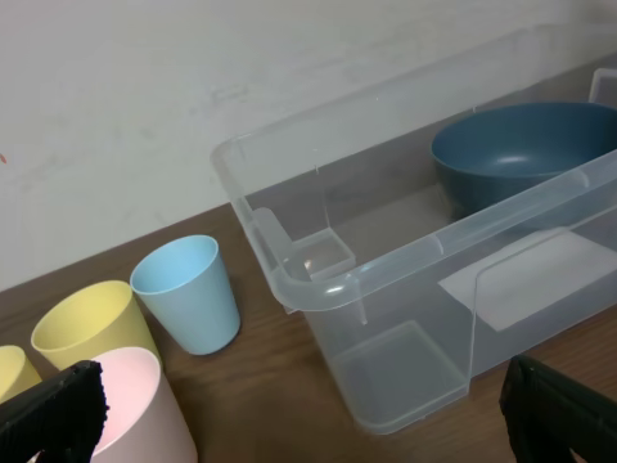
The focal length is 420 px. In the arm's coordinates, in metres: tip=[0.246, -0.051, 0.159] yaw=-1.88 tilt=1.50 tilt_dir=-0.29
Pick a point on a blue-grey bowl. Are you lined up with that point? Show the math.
Blue-grey bowl: at (518, 143)
Spot straight below the gripper: below the image
Gap right in the image ≈ 0.217 m
Gap up in the image ≈ 0.374 m
Image right, in the arm's axes = (cos(yaw), sin(yaw)) = (cos(-1.88), sin(-1.88)) = (-0.304, -0.953)
Image up, in the arm's axes = (-sin(yaw), cos(yaw)) = (0.953, -0.304)
Move = gap right × image right + gap up × image up = 0.217 × (-0.304, -0.953) + 0.374 × (0.953, -0.304) = (0.290, -0.320) m
Goal = tip + move = (0.246, -0.051) + (0.290, -0.320) = (0.536, -0.371) m
Distance to move = √(0.290² + (-0.320)²) = 0.432 m
Lined up (within 0.02 m)? 0.432 ≥ 0.02, so no
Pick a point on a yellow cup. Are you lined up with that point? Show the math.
Yellow cup: at (88, 315)
Spot straight below the gripper: below the image
Gap right in the image ≈ -0.207 m
Gap up in the image ≈ 0.198 m
Image right, in the arm's axes = (cos(yaw), sin(yaw)) = (cos(-1.88), sin(-1.88)) = (-0.304, -0.953)
Image up, in the arm's axes = (-sin(yaw), cos(yaw)) = (0.953, -0.304)
Move = gap right × image right + gap up × image up = -0.207 × (-0.304, -0.953) + 0.198 × (0.953, -0.304) = (0.252, 0.137) m
Goal = tip + move = (0.246, -0.051) + (0.252, 0.137) = (0.498, 0.086) m
Distance to move = √(0.252² + 0.137²) = 0.287 m
Lined up (within 0.02 m)? 0.287 ≥ 0.02, so no
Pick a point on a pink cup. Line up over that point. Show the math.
Pink cup: at (147, 436)
Spot straight below the gripper: below the image
Gap right in the image ≈ -0.106 m
Gap up in the image ≈ 0.069 m
Image right, in the arm's axes = (cos(yaw), sin(yaw)) = (cos(-1.88), sin(-1.88)) = (-0.304, -0.953)
Image up, in the arm's axes = (-sin(yaw), cos(yaw)) = (0.953, -0.304)
Move = gap right × image right + gap up × image up = -0.106 × (-0.304, -0.953) + 0.069 × (0.953, -0.304) = (0.098, 0.080) m
Goal = tip + move = (0.246, -0.051) + (0.098, 0.080) = (0.344, 0.029) m
Distance to move = √(0.098² + 0.080²) = 0.127 m
Lined up to begin with (within 0.02 m)? 0.127 ≥ 0.02, so no
